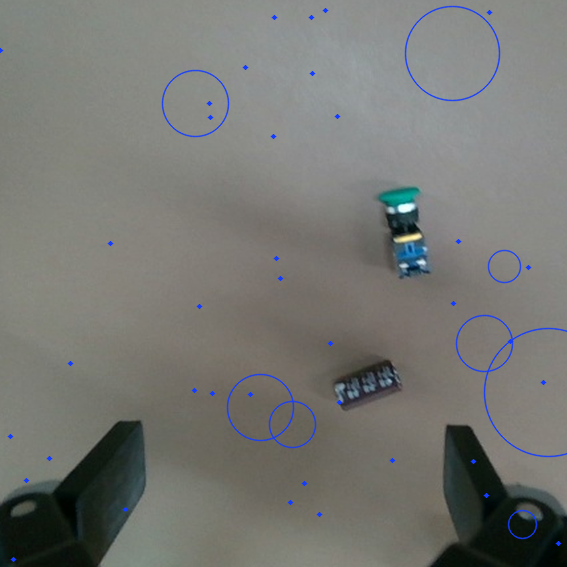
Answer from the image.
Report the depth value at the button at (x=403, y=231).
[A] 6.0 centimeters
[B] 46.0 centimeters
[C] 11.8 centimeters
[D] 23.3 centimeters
[B] 46.0 centimeters
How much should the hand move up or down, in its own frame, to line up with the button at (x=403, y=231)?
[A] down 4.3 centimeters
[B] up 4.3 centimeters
[B] up 4.3 centimeters
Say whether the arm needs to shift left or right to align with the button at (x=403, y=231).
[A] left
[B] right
[B] right
